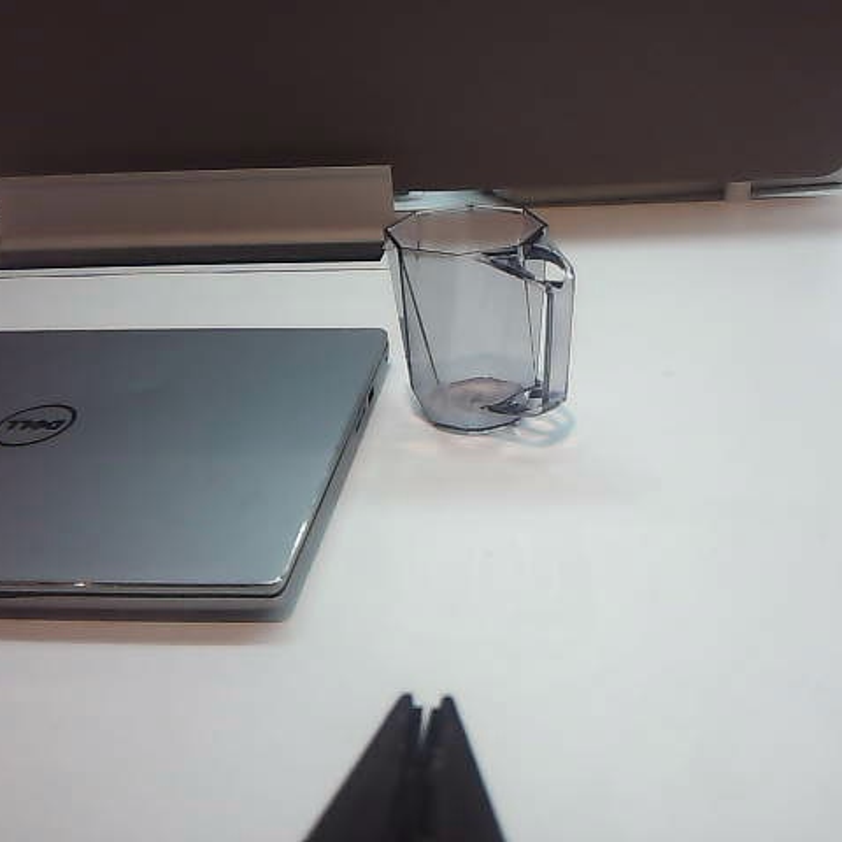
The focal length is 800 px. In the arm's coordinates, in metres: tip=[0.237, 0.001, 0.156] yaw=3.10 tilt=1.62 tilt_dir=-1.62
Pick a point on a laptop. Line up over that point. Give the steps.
Laptop: pixel (139, 474)
Spot straight below the gripper: below the image
Offset right in the image: about -0.166 m
Offset up in the image: about 0.241 m
Image right, in the arm's axes = (cos(yaw), sin(yaw)) = (cos(3.10), sin(3.10)) = (-0.999, 0.042)
Image up, in the arm's axes = (-sin(yaw), cos(yaw)) = (-0.042, -0.999)
Move = offset right * image right + offset up * image up = -0.166 * (-0.999, 0.042) + 0.241 * (-0.042, -0.999) = (0.156, -0.248) m
Goal = tip + move = (0.237, 0.001) + (0.156, -0.248) = (0.393, -0.247) m
Length of the move = sqrt(0.156^2 + (-0.248)^2) = 0.293 m
Already lined up (within 0.02 m)? 0.293 >= 0.02, so no
